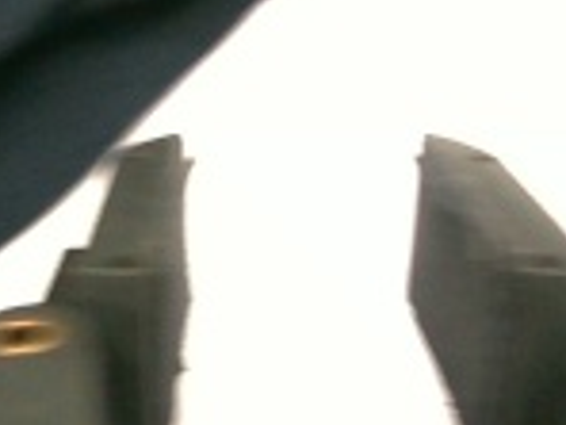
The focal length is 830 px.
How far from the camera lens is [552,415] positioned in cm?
8.1

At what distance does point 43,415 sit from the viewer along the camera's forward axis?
6.3 centimetres

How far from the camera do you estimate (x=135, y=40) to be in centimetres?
20.8

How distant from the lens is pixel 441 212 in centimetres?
9.5

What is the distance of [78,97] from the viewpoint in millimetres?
199

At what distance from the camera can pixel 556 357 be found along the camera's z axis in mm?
79

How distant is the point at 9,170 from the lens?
0.621ft

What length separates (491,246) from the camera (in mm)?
82

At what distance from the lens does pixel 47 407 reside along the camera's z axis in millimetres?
64
